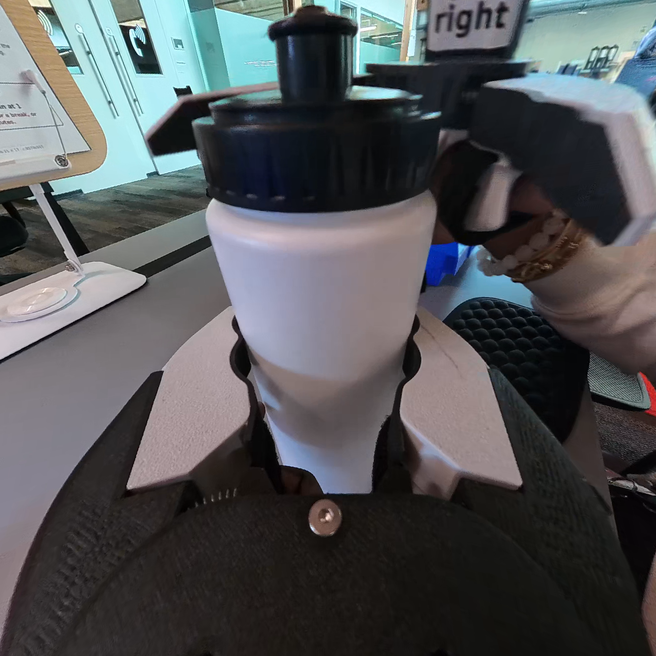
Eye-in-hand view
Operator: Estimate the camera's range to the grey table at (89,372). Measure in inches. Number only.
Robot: 11.1
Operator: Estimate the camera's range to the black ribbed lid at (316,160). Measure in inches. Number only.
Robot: 2.2
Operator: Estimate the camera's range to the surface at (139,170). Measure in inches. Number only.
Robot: 162.1
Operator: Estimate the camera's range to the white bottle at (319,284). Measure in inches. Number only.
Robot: 2.7
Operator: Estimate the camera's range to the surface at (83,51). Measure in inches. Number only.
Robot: 128.3
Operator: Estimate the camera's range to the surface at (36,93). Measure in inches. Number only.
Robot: 12.2
